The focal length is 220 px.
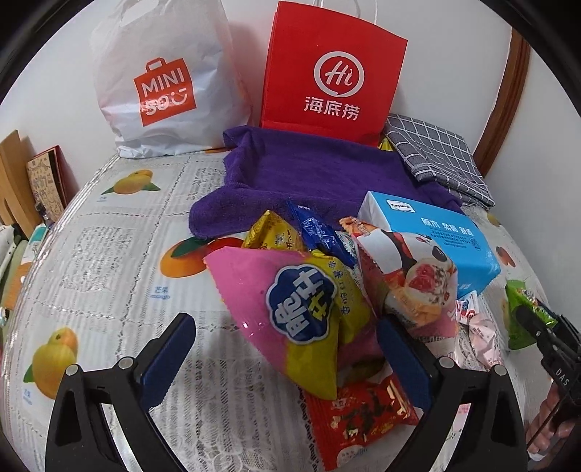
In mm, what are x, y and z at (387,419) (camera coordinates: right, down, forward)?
(55, 91, 87)

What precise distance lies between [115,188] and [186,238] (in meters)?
0.156

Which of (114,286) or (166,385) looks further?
(114,286)

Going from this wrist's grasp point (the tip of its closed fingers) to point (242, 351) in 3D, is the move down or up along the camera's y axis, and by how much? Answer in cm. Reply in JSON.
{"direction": "down", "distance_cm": 2.9}

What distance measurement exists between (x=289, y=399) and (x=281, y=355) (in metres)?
0.040

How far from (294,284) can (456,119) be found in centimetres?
69.0

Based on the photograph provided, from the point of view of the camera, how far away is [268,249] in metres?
0.130

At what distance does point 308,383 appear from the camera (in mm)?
100

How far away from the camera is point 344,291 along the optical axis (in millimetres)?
103

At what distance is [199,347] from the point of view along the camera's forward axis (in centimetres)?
12.8

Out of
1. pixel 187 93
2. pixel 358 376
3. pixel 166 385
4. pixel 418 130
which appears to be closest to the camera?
pixel 166 385

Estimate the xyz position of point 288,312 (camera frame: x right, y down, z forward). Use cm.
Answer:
(0.1, 2.8, 10.0)

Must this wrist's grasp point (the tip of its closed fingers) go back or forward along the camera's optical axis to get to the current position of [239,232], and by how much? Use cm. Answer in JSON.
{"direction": "forward", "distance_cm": 7.2}

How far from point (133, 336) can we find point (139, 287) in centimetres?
4.3

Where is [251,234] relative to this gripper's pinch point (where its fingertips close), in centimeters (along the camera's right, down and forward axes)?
(-2.1, -4.6, 0.2)

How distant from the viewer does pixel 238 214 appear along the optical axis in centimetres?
19.0

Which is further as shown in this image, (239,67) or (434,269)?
(239,67)

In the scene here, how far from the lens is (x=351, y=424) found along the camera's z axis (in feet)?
0.289

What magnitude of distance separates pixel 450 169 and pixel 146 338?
0.556m

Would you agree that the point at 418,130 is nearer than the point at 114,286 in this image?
No

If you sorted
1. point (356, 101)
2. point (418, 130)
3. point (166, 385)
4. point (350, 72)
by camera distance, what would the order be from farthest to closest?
point (418, 130) → point (356, 101) → point (350, 72) → point (166, 385)

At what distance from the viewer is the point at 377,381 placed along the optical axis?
0.107m

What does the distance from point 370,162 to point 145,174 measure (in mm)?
368

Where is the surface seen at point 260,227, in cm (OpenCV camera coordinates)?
(-1.5, -1.4, 12.9)

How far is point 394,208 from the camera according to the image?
168 millimetres

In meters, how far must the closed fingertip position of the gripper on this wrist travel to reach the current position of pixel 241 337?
0.037

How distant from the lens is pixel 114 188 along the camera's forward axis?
0.729 feet
